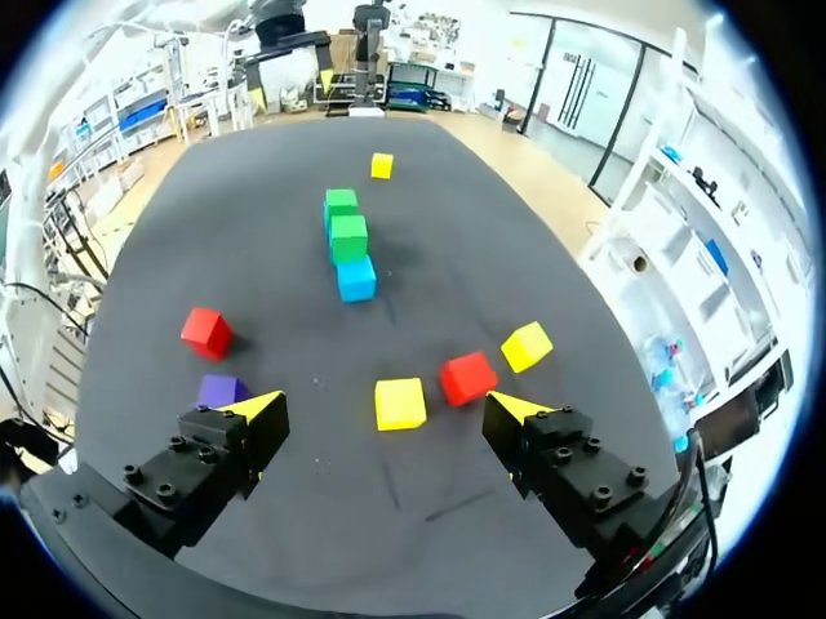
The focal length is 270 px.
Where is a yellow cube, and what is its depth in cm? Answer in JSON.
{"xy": [400, 399], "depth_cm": 17.4}
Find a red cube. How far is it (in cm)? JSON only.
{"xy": [469, 377], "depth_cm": 18.8}
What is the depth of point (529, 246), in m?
0.34
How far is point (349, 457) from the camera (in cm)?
17.1
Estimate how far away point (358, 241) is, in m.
0.22
